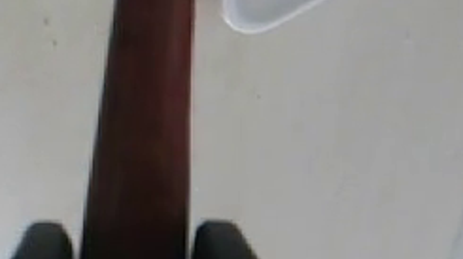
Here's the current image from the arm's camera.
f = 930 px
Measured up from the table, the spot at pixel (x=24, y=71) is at 0 cm.
